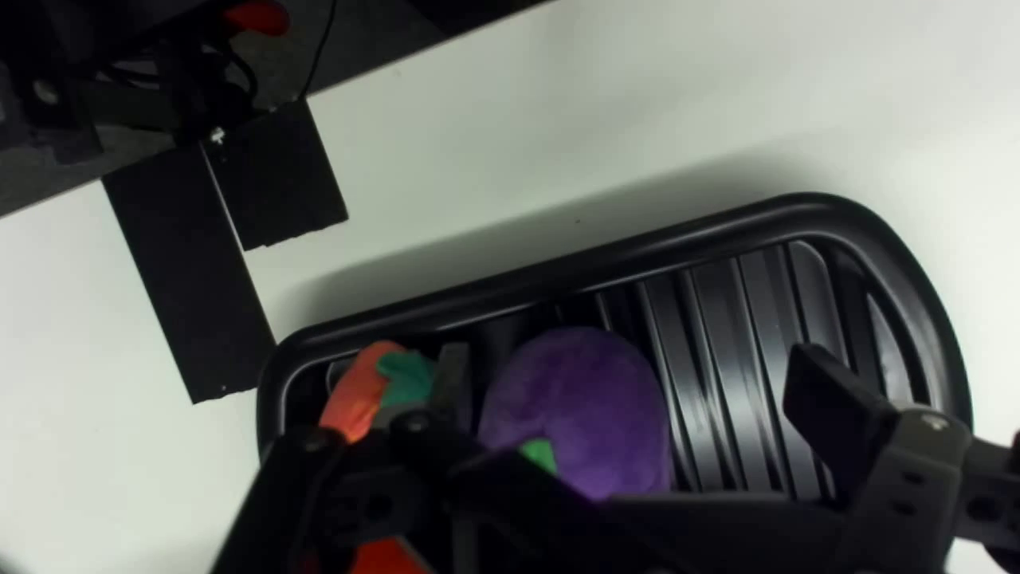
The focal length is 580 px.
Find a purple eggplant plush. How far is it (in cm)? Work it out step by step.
Pixel: (575, 393)
Edges: (505, 367), (669, 450)
Apparent span = √((669 − 505)² + (450 − 367)²) = 184 px
Real span ≈ 5.9 cm
Depth = focal length × real span / apparent span = 580 × 5.9 / 184 = 18.6 cm
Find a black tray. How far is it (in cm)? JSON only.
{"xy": [791, 269], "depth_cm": 21.7}
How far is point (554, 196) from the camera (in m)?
0.228
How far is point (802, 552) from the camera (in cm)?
8.4
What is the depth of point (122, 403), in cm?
27.4
